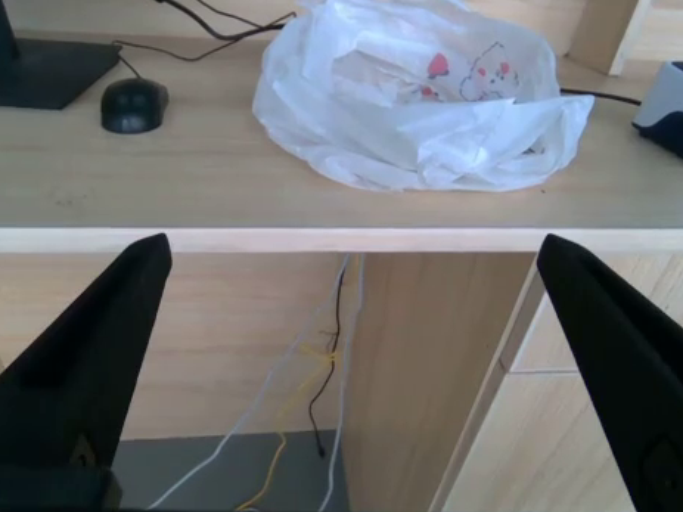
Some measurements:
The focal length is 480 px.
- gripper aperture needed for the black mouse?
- 5.3 centimetres.
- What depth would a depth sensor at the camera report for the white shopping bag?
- 52.6 centimetres.
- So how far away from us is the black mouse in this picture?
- 41.1 centimetres.
